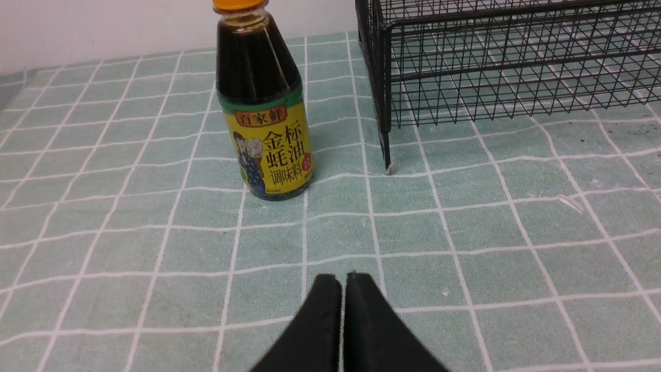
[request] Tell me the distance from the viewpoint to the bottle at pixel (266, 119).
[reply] 28.9 cm
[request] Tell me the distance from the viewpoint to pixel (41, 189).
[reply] 37.0 cm
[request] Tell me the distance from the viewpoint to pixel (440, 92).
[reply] 43.5 cm
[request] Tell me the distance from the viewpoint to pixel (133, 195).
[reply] 35.7 cm
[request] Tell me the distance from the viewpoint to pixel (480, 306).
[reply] 26.6 cm
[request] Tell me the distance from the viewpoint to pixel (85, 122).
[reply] 44.3 cm
